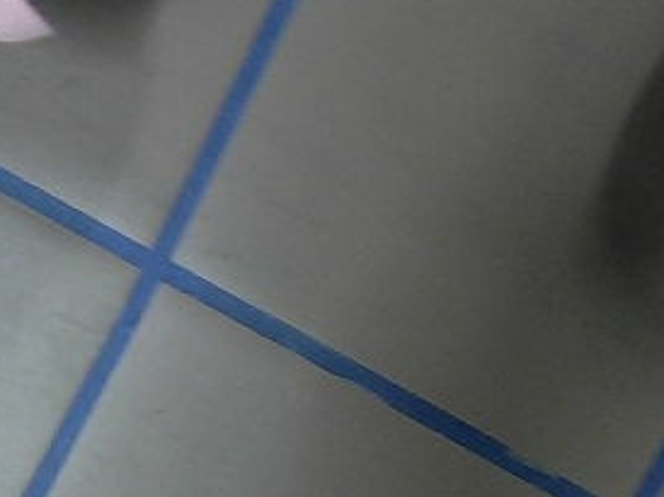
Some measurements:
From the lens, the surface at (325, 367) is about 49.2 cm away.
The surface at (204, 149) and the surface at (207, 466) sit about 13.9 cm from each other.
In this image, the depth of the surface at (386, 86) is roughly 49.0 cm.
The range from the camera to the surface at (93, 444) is 48.5 cm.
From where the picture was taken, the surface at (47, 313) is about 48.1 cm away.
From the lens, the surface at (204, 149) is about 48.4 cm away.
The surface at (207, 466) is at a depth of 48.9 cm.
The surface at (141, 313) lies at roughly 48.4 cm from the camera.
